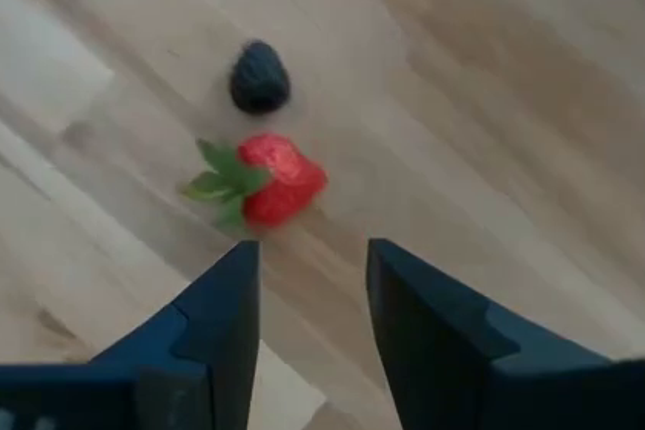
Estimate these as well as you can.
[INFO] fingertip plane to the dark berry at column 260, row 80: 8.3 centimeters
[INFO] fingertip plane to the strawberry at column 264, row 180: 6.8 centimeters
[INFO] the dark berry at column 260, row 80 lateral side: Left
[INFO] side shift to align with the strawberry at column 264, row 180: 1.3 centimeters left
